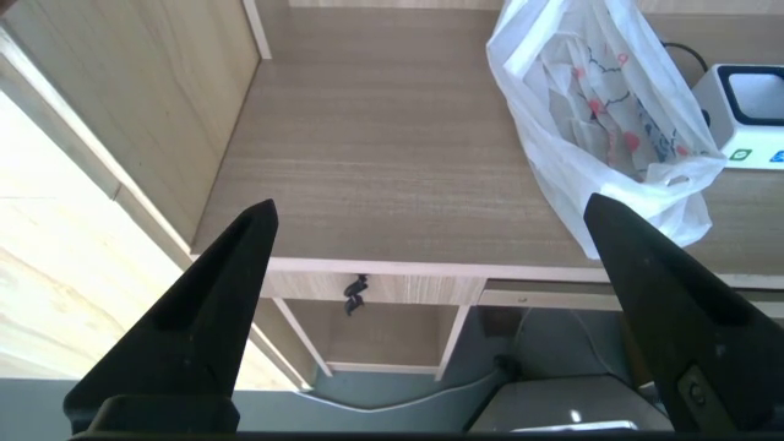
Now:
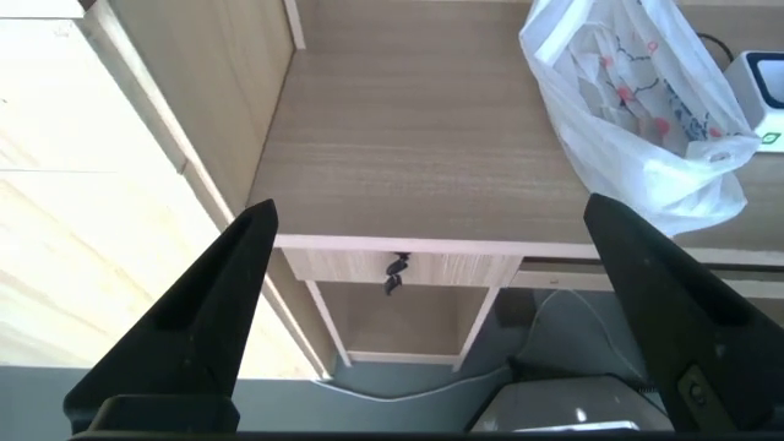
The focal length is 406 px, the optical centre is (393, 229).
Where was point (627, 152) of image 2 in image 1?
[585, 174]
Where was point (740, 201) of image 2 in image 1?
[705, 223]
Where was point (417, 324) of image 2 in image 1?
[397, 334]
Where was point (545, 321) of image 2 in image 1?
[530, 330]
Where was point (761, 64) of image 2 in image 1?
[732, 78]
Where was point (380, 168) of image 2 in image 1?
[340, 185]
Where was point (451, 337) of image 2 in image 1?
[431, 348]
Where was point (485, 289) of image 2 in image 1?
[455, 307]
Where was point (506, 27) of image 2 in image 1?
[479, 36]
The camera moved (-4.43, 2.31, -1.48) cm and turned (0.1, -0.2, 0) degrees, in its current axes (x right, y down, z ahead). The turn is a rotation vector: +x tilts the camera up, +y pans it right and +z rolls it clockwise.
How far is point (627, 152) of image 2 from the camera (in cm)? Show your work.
Match in image 1: (585, 174)
Lens distortion: small
Without the rotation = (585, 174) rotated by (-0.1, 0.2, 0) degrees = (587, 175)
Disparity in x = 587 - 627 = -40 px
Pixels from centre = 587 - 393 = 194 px
Depth = (focal length · move right - pixels from centre · move ahead) / disparity = (406 · (-4.43) - 194 · (-1.48)) / (-40) = (-1798.58 - (-287.12)) / (-40) = -1511.46 / (-40) = 37.8 cm
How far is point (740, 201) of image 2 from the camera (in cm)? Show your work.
Match in image 1: (705, 223)
Lens distortion: small
Without the rotation = (705, 223) rotated by (-0.1, 0.2, 0) degrees = (707, 224)
Disparity in x = 707 - 740 = -33 px
Pixels from centre = 707 - 393 = 314 px
Depth = (focal length · move right - pixels from centre · move ahead) / disparity = (406 · (-4.43) - 314 · (-1.48)) / (-33) = (-1798.58 - (-464.72)) / (-33) = -1333.86 / (-33) = 40.4 cm
